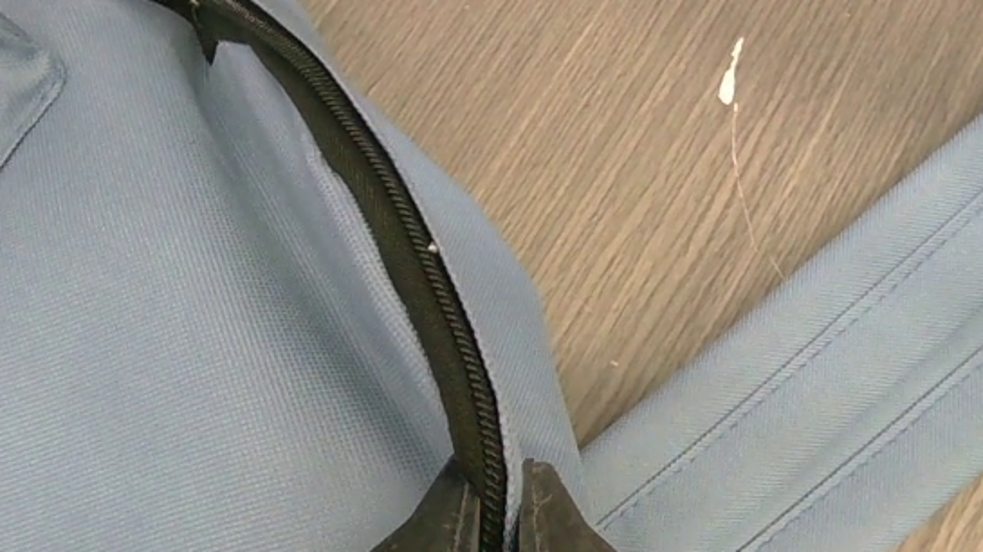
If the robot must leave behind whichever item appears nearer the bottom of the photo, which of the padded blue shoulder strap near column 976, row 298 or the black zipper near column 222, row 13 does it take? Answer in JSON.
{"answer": "the black zipper"}
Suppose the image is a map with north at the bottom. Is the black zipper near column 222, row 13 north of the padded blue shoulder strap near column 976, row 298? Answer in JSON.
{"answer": "no"}
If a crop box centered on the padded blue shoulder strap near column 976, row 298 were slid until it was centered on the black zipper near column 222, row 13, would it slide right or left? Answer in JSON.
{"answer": "left"}
